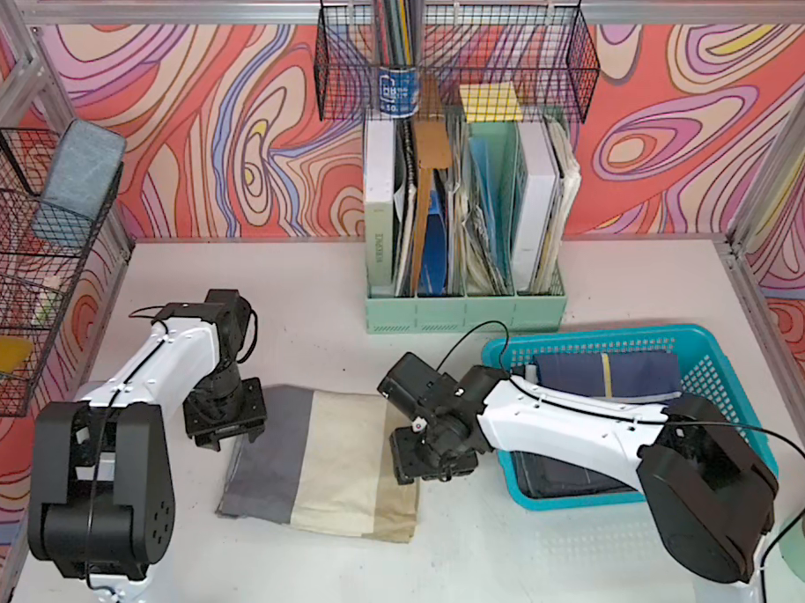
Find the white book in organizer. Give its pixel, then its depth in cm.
(542, 171), 95.3 cm
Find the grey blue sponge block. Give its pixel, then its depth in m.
(88, 158), 0.822 m
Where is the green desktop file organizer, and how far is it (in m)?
(465, 225), 0.948 m
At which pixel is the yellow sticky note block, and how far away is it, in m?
(481, 101), 0.931 m
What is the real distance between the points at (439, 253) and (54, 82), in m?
0.64
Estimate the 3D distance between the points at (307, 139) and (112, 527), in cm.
76.0
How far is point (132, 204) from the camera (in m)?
1.20
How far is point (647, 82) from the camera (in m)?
1.03
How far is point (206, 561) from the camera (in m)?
0.89
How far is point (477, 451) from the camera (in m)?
0.67
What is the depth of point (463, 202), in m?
0.95
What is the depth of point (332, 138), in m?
1.10
